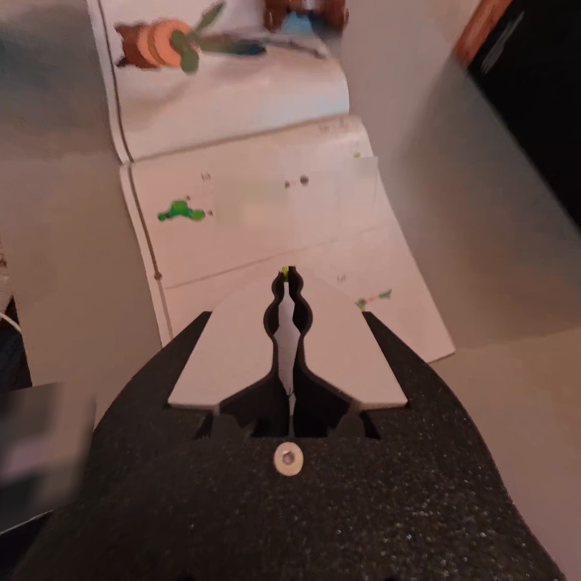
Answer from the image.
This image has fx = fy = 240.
1. Estimate the camera's range to the surface at (x=265, y=405). A rough figure will do.
~73 millimetres
2. Please report the distance between the lens and the surface at (x=474, y=99). A rough figure will do.
~209 millimetres
3. The surface at (x=158, y=280) and the surface at (x=413, y=82): which one is nearer to the camera?
The surface at (x=158, y=280)
4. please estimate depth for the surface at (x=370, y=267)
A rough figure will do.
~169 millimetres
5. depth of the surface at (x=436, y=146)
A rough figure will do.
~196 millimetres
6. Report the depth value at the surface at (x=396, y=104). A rough figure will do.
~202 millimetres
7. What's the as-the-crow-flies distance from the surface at (x=436, y=146) to the surface at (x=370, y=267)? A rough figure will do.
~120 millimetres
